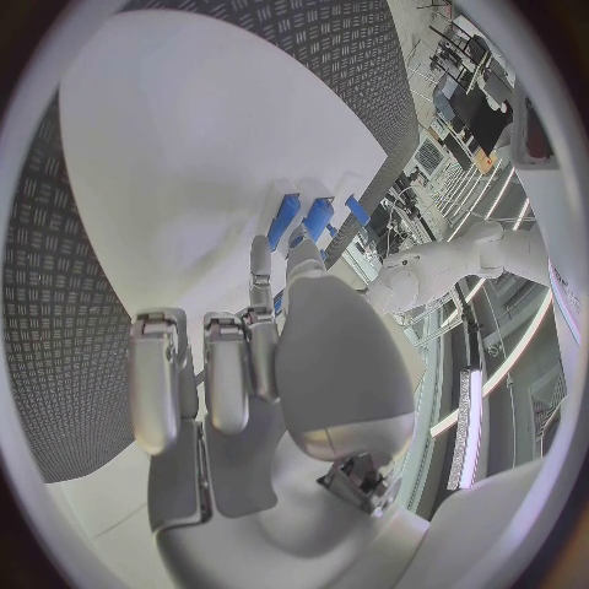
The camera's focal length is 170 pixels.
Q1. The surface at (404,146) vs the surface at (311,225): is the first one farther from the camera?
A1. yes

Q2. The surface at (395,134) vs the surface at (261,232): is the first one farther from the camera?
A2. yes

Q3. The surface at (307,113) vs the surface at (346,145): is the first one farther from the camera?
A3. no

